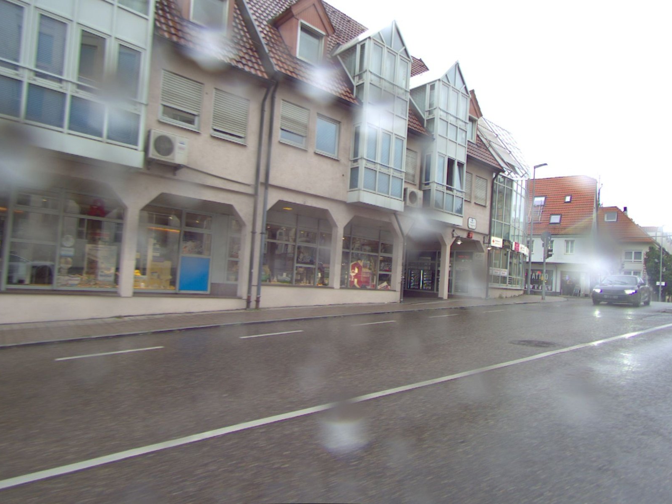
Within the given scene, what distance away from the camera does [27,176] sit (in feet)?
32.8

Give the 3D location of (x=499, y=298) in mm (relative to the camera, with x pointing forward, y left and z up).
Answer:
(18997, -7335, -2007)

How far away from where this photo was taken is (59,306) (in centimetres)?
877

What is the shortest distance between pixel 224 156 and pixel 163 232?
7249 millimetres

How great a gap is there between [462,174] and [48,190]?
1544 cm

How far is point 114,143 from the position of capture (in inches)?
348

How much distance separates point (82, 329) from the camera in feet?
29.5

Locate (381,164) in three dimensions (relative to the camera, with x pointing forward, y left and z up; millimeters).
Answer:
(14787, -1602, 2995)

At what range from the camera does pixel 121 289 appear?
9596 mm

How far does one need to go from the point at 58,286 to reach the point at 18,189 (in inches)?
145

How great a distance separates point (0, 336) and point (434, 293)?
15369 millimetres

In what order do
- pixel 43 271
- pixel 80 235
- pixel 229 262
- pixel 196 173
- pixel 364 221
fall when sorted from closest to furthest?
pixel 196 173
pixel 43 271
pixel 80 235
pixel 229 262
pixel 364 221

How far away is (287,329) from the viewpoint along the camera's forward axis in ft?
42.0

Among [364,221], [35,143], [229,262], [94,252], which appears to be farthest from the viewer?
[364,221]

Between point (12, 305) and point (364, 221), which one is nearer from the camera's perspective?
point (12, 305)

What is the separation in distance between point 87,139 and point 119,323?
4041mm

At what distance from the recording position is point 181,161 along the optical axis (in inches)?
392

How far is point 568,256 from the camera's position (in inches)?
1612

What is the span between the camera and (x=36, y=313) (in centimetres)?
849

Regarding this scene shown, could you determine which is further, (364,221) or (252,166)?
(364,221)

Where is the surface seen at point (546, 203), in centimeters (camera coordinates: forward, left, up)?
(4469, -2209, 487)

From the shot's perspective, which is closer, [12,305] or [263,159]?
[12,305]

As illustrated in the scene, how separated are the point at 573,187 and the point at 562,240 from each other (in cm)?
673
